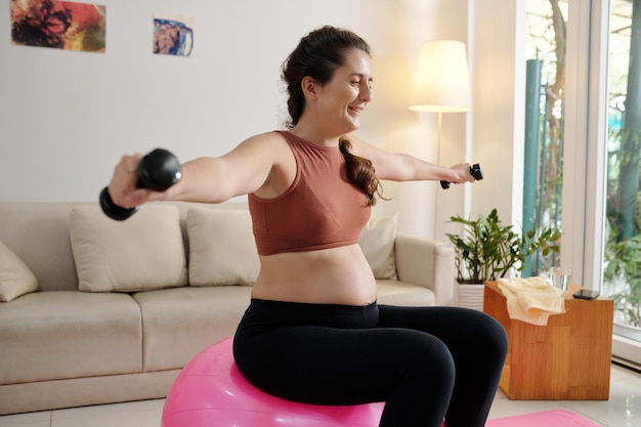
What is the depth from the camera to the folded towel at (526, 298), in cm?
267.2
